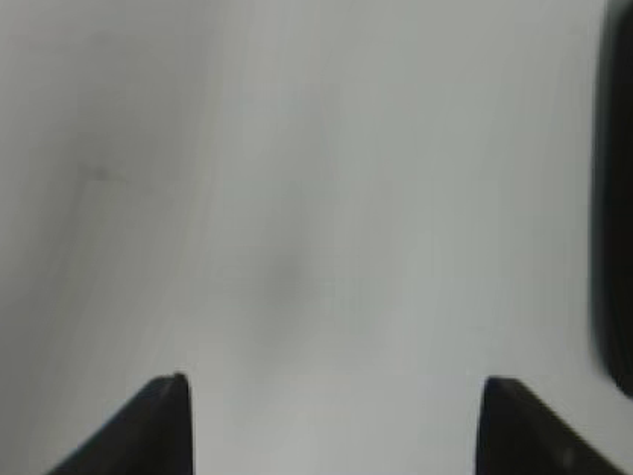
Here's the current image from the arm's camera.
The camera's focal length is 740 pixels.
<question>What's the depth of the spot at 131,263 in this frame? (in inches) Leave out the unit.</question>
<answer>10.1</answer>
<question>Give me the range from the camera to the spot at 56,166. (in inches) Leave out the unit.</question>
<answer>10.0</answer>
<question>Estimate the real-world distance between the spot at 412,175 and the spot at 331,96. (in inches) Leave out the unit.</question>
<answer>1.6</answer>
<question>Report the depth value at the spot at 407,122. (in inches) Leave out the unit.</question>
<answer>10.4</answer>
<question>distance from camera to the spot at 254,59? (in inches) Leave out the unit.</question>
<answer>10.2</answer>
